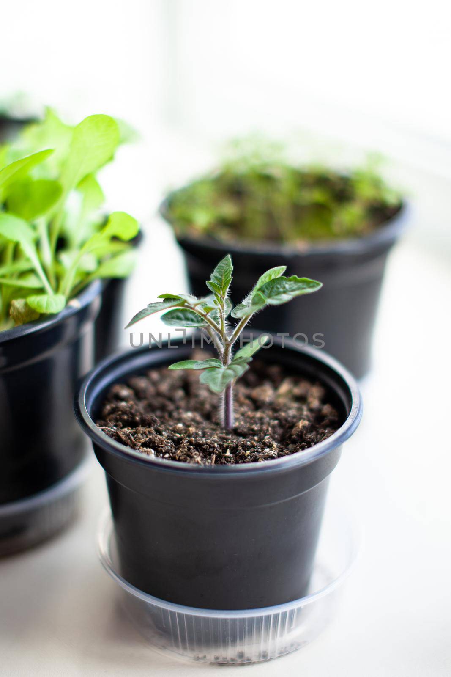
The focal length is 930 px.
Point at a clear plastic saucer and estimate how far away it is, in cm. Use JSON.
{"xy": [243, 623], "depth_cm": 37.6}
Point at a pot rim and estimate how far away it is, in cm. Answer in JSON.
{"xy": [232, 468], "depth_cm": 33.8}
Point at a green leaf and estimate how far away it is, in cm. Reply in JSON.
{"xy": [277, 294], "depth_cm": 34.3}
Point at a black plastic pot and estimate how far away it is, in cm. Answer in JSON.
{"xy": [219, 503], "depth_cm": 34.5}
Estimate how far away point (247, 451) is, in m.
0.365
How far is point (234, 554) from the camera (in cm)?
36.0
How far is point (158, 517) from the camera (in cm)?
35.9
